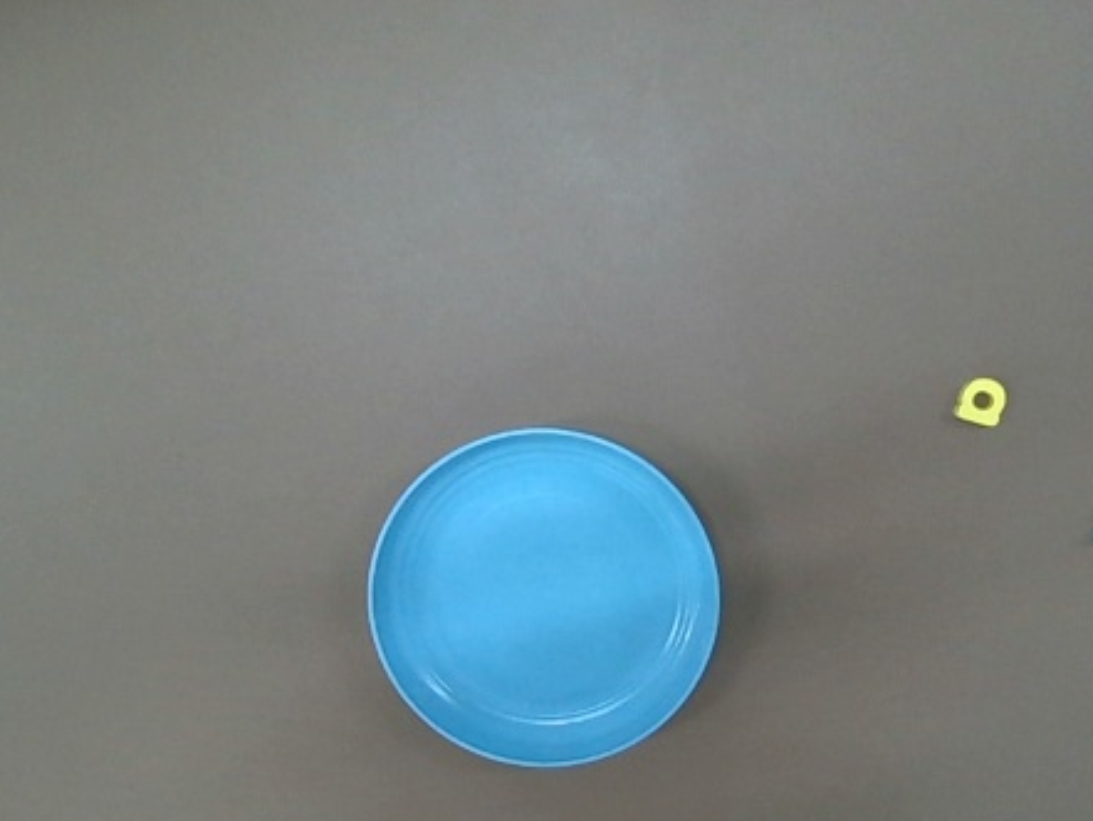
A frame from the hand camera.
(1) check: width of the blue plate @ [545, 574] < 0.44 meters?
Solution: Yep.
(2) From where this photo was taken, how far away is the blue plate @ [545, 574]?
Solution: 0.557 meters.
